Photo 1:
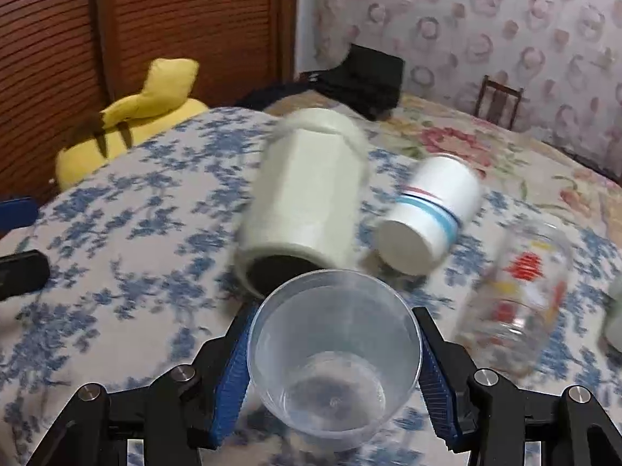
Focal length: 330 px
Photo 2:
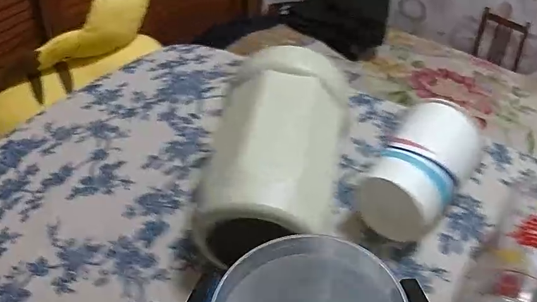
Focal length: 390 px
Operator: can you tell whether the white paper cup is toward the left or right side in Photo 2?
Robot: Right
